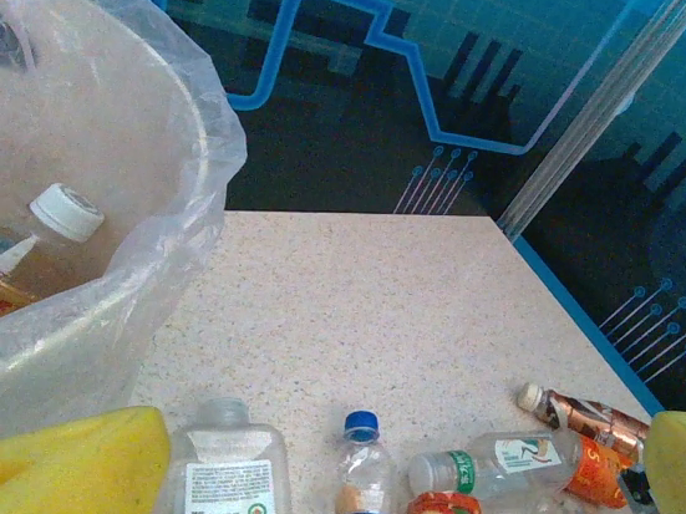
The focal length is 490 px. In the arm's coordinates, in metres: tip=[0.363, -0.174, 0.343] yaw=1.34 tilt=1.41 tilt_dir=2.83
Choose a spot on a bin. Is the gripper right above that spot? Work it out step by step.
Bin: at (125, 144)
Going straight down, the gripper lands: below the picture
Error right in the picture: about -0.117 m
Error up in the picture: about 0.164 m
Picture right, in the arm's axes = (cos(yaw), sin(yaw)) = (cos(1.34), sin(1.34)) = (0.229, 0.973)
Picture up, in the arm's axes = (-sin(yaw), cos(yaw)) = (-0.973, 0.229)
Move = error right * picture right + error up * picture up = -0.117 * (0.229, 0.973) + 0.164 * (-0.973, 0.229) = (-0.186, -0.076) m
New position = tip + move = (0.363, -0.174) + (-0.186, -0.076) = (0.177, -0.250) m
Distance to move = sqrt((-0.186)^2 + (-0.076)^2) = 0.201 m
Lined up (within 0.02 m)? 0.201 >= 0.02, so no
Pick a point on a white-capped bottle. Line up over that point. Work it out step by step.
White-capped bottle: at (55, 227)
Going straight down, the gripper lands: below the picture
Error right in the picture: about -0.139 m
Error up in the picture: about 0.150 m
Picture right, in the arm's axes = (cos(yaw), sin(yaw)) = (cos(1.34), sin(1.34)) = (0.229, 0.973)
Picture up, in the arm's axes = (-sin(yaw), cos(yaw)) = (-0.973, 0.229)
Move = error right * picture right + error up * picture up = -0.139 * (0.229, 0.973) + 0.150 * (-0.973, 0.229) = (-0.178, -0.101) m
New position = tip + move = (0.363, -0.174) + (-0.178, -0.101) = (0.185, -0.275) m
Distance to move = sqrt((-0.178)^2 + (-0.101)^2) = 0.205 m
Lined up already (within 0.02 m)? 0.205 >= 0.02, so no
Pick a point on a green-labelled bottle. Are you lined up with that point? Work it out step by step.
Green-labelled bottle: at (512, 463)
Going straight down, the gripper lands: below the picture
Error right in the picture: about 0.242 m
Error up in the picture: about 0.190 m
Picture right, in the arm's axes = (cos(yaw), sin(yaw)) = (cos(1.34), sin(1.34)) = (0.229, 0.973)
Picture up, in the arm's axes = (-sin(yaw), cos(yaw)) = (-0.973, 0.229)
Move = error right * picture right + error up * picture up = 0.242 * (0.229, 0.973) + 0.190 * (-0.973, 0.229) = (-0.129, 0.279) m
New position = tip + move = (0.363, -0.174) + (-0.129, 0.279) = (0.234, 0.105) m
Distance to move = sqrt((-0.129)^2 + 0.279^2) = 0.307 m
Lined up (within 0.02 m)? 0.307 >= 0.02, so no
